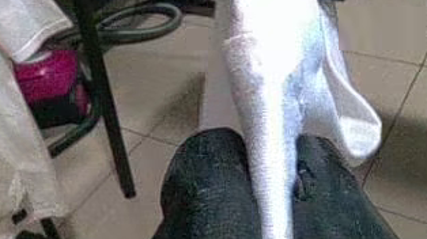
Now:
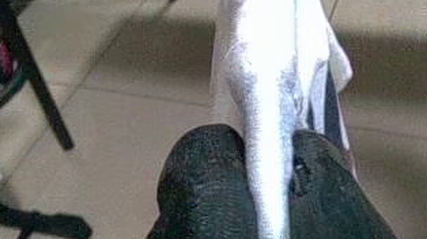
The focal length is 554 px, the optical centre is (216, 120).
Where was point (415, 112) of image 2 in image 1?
out of view
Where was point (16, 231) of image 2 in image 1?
out of view
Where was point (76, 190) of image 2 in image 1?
out of view
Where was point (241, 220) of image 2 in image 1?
on the gripper
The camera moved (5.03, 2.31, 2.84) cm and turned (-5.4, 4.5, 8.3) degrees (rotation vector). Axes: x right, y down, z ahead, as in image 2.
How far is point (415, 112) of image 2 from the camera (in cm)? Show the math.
In image 1: out of view, so can't triangulate
Depth ~ 108.0 cm
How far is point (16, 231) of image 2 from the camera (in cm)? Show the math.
In image 1: out of view, so can't triangulate
Depth ~ 100.7 cm
